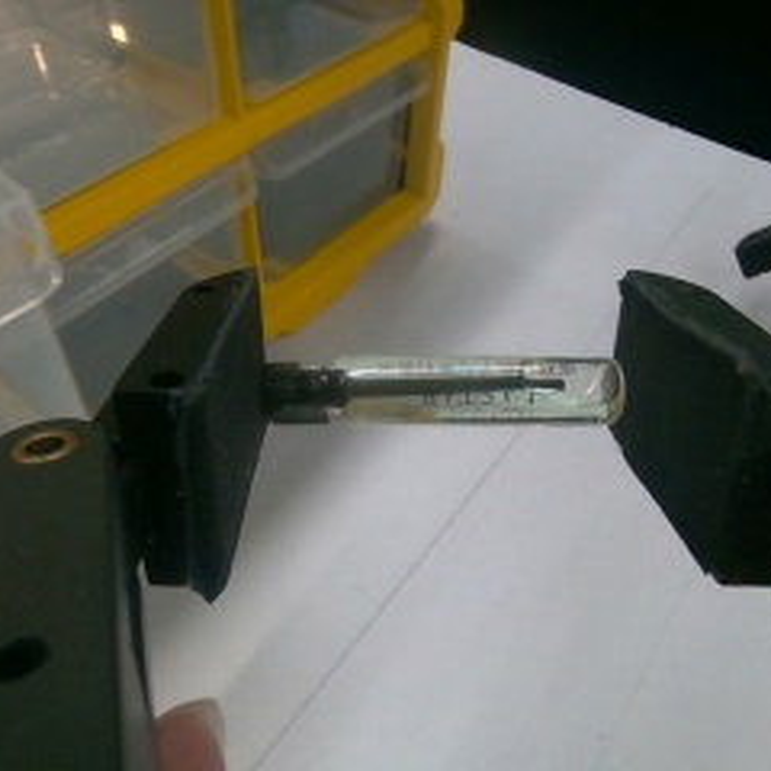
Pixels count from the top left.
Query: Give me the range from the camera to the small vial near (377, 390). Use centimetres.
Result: approximately 9.2 centimetres
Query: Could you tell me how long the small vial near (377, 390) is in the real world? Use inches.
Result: approximately 1.7 inches
